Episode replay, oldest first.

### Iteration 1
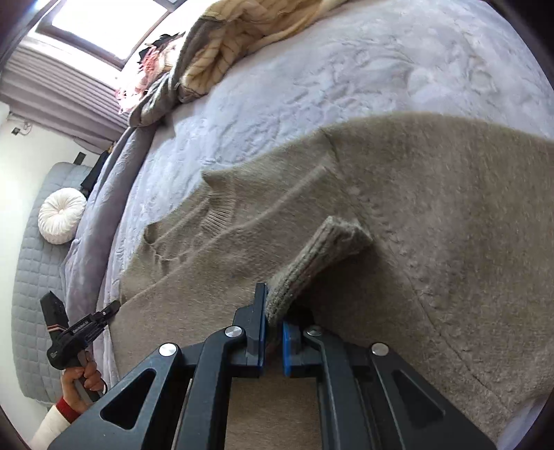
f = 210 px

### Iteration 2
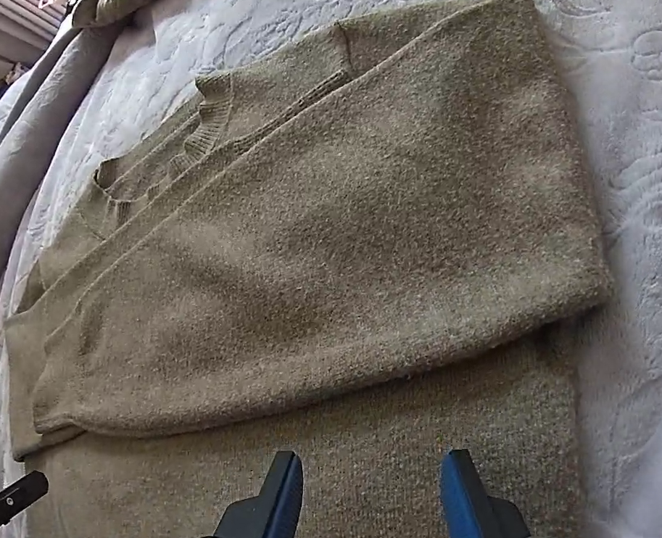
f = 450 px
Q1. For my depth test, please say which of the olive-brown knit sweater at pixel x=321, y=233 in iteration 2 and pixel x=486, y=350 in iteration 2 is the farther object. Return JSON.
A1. {"result": "olive-brown knit sweater at pixel x=321, y=233 in iteration 2"}

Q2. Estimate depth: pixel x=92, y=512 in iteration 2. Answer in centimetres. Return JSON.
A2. {"result_cm": 21.6}

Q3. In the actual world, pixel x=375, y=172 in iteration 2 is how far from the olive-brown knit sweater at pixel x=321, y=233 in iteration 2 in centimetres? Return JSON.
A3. {"result_cm": 3.2}

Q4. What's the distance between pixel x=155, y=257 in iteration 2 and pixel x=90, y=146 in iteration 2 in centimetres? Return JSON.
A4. {"result_cm": 22.4}

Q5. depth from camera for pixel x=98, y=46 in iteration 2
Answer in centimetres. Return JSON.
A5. {"result_cm": 50.6}

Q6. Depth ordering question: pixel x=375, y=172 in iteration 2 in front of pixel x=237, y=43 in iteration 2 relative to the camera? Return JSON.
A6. {"result": true}

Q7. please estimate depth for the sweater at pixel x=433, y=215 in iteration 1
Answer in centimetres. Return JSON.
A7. {"result_cm": 7.8}

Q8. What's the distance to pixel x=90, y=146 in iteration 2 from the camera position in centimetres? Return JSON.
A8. {"result_cm": 37.9}

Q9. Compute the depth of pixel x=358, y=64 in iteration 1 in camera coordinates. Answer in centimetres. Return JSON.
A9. {"result_cm": 12.0}

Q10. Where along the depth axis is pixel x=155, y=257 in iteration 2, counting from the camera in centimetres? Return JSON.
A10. {"result_cm": 24.3}

